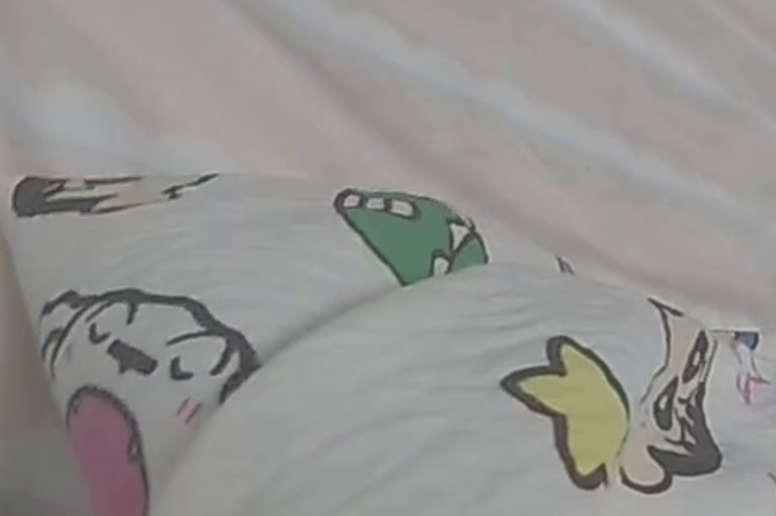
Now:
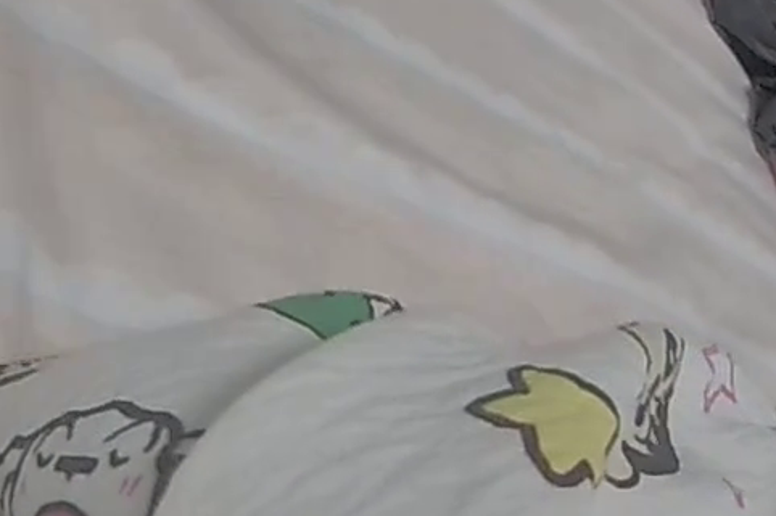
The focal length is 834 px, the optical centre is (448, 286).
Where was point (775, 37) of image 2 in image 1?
out of view
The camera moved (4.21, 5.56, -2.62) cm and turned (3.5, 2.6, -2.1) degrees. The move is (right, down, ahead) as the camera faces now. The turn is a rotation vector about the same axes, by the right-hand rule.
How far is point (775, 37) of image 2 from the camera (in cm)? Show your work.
Match in image 1: out of view, so can't triangulate
Depth: about 65.1 cm
